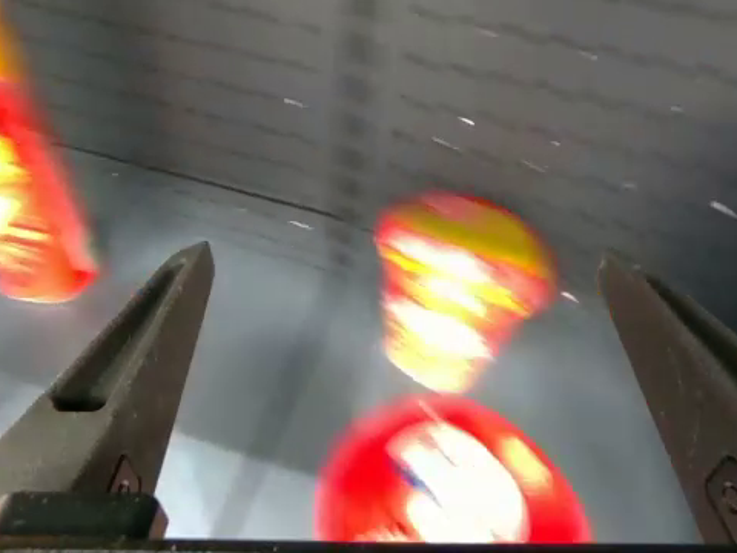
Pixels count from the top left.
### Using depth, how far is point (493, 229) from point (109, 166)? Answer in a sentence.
Point (493, 229) and point (109, 166) sit about 31.7cm from each other.

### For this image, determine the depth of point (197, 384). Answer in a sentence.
From the lens, point (197, 384) is about 35.4cm away.

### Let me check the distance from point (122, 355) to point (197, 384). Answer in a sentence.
The estimated distance from point (197, 384) to point (122, 355) is 28.5cm.

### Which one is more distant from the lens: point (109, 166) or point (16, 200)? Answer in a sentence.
Of point (109, 166) and point (16, 200), the one farther from the camera is point (109, 166).

